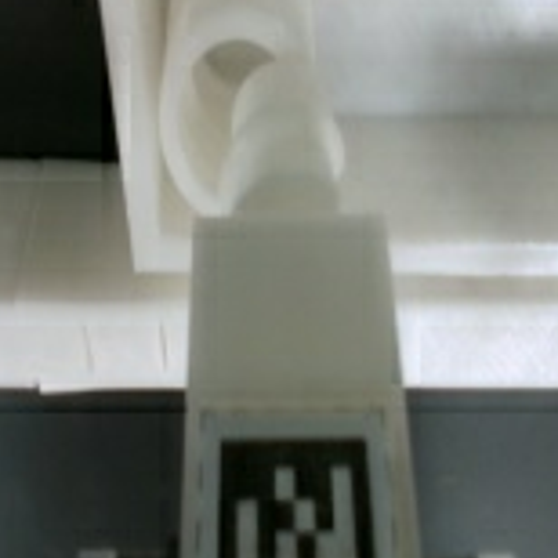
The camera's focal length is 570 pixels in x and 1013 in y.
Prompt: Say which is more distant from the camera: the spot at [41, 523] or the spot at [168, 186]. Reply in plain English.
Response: Between the spot at [41, 523] and the spot at [168, 186], the one lying at greater depth is the spot at [41, 523].

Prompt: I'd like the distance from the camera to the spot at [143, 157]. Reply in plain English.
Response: Looking through the camera, the spot at [143, 157] is about 12.9 cm away.

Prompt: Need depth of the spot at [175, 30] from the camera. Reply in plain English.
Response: The range from the camera to the spot at [175, 30] is 12.2 cm.

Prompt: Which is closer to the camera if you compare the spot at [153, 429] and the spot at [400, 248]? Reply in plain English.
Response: Between the spot at [153, 429] and the spot at [400, 248], the lens is nearest to the spot at [400, 248].

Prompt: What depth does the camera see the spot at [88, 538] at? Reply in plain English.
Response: The spot at [88, 538] is at a depth of 25.4 cm.

